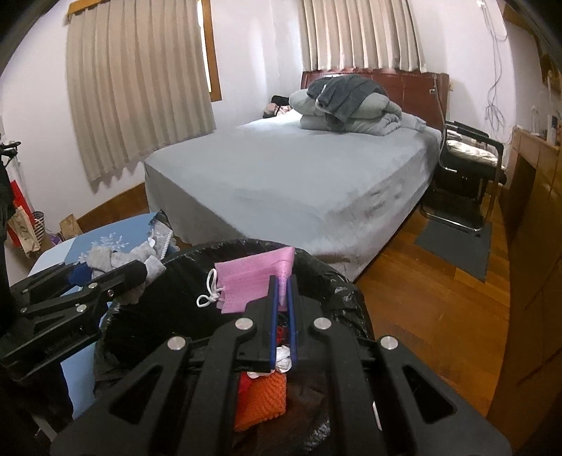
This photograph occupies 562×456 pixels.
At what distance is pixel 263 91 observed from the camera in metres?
2.50

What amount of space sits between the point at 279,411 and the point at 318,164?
728mm

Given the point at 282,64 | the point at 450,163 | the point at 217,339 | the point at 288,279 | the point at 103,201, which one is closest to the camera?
the point at 217,339

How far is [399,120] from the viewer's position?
1.28m

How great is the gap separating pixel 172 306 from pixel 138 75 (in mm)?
2298

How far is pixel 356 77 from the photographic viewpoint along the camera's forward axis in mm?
1060

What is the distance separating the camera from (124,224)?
1.532ft

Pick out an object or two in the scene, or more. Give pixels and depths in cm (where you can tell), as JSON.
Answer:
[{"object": "bed", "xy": [299, 175], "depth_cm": 66.4}, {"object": "black chair", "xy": [467, 165]}, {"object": "pink face mask", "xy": [246, 281], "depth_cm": 14.6}]

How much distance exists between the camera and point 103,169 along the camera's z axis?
149.0 centimetres

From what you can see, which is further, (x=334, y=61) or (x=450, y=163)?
(x=334, y=61)

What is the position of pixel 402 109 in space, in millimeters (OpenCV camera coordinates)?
(1144, -1160, 1586)

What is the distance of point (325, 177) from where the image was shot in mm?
644

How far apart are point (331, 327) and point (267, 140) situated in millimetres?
1278

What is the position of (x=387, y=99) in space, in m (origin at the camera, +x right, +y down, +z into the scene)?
(0.671, -0.834, 1.063)

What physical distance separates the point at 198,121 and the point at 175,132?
28.7 centimetres

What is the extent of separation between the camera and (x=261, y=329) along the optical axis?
80 millimetres

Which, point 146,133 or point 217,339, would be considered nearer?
point 217,339

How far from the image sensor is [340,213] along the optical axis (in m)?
0.54
